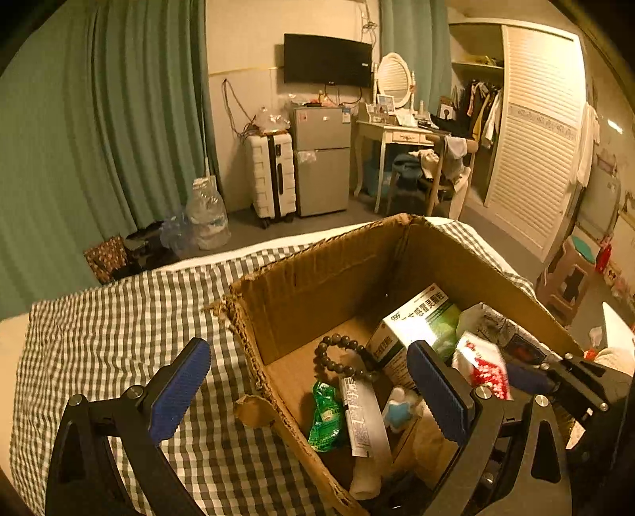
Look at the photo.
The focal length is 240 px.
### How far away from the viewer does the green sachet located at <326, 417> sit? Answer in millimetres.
roughly 204 millimetres

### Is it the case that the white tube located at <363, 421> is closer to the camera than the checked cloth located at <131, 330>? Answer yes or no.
yes

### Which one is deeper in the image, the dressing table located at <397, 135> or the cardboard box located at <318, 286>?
the dressing table

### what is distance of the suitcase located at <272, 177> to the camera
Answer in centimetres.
roughly 146.1 centimetres

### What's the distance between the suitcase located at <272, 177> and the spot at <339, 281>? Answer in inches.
roughly 54.4 inches

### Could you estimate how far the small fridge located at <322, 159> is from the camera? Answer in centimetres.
roughly 149.6 centimetres

